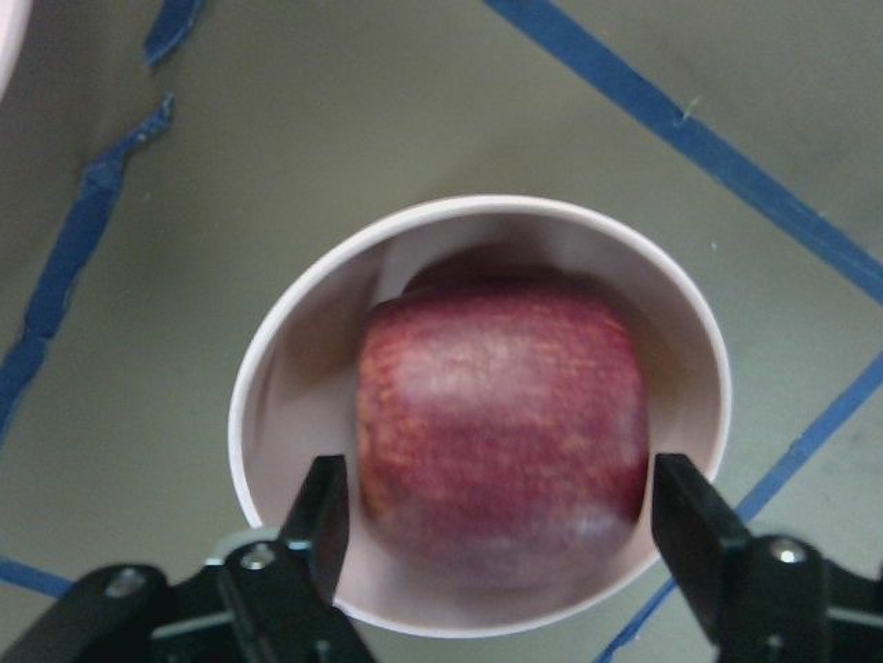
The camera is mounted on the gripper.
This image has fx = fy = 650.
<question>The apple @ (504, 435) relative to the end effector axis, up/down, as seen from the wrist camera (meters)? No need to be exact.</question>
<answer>0.02 m up</answer>
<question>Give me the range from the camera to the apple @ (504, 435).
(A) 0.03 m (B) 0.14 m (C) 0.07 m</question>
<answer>B</answer>
